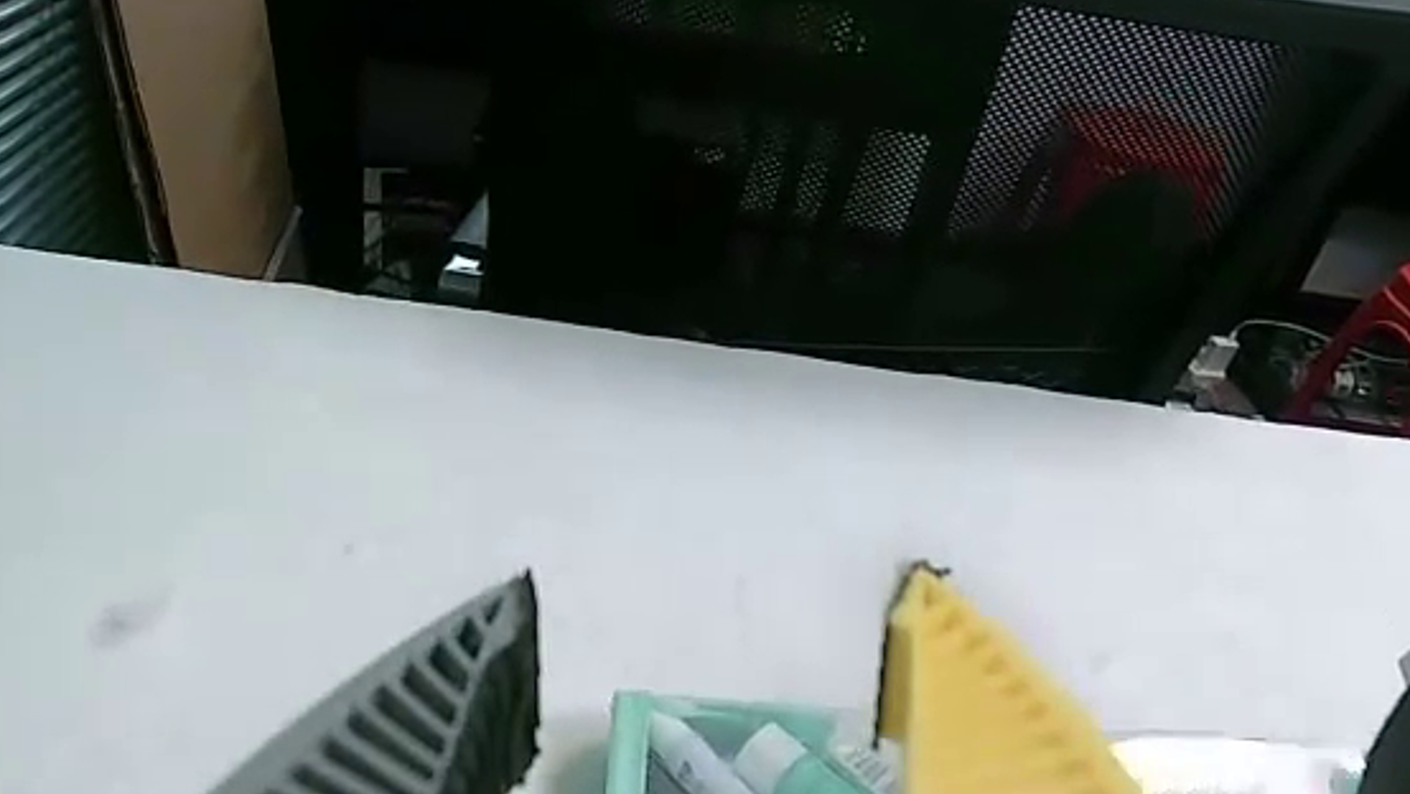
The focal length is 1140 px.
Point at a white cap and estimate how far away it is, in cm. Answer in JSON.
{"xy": [769, 752], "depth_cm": 29.8}
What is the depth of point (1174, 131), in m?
0.580
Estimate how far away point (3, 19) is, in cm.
86.4
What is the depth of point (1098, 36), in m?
0.537
